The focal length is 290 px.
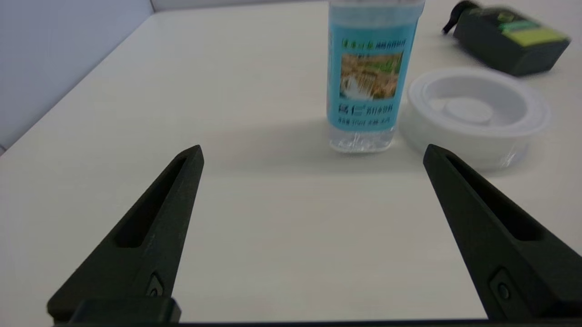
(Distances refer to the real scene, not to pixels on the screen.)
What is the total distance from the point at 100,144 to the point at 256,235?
0.198 meters

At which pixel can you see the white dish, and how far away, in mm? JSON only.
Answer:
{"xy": [475, 114], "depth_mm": 246}

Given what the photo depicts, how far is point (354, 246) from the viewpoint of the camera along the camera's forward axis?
0.632 feet

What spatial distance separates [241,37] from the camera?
45.4 cm

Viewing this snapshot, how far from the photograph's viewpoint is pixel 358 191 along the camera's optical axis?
0.737ft

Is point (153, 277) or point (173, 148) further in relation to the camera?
point (173, 148)

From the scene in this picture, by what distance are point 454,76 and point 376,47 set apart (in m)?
0.126

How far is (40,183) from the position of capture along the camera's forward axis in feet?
0.834

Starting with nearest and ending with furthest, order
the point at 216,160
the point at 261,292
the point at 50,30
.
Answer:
the point at 261,292 < the point at 216,160 < the point at 50,30

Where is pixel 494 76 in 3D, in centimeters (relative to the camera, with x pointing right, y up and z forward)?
(18.1, 8.3, 26.3)

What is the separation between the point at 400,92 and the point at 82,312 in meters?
0.222

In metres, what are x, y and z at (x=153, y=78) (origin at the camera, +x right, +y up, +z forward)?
(-0.183, 0.115, 0.378)

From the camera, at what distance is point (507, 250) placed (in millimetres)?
74

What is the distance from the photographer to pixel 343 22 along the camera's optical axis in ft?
0.602

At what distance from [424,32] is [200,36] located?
13.52 inches

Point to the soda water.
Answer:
(368, 77)

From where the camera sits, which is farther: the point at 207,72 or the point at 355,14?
the point at 207,72

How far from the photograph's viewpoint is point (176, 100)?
1.101 feet

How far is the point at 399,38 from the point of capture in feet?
0.606
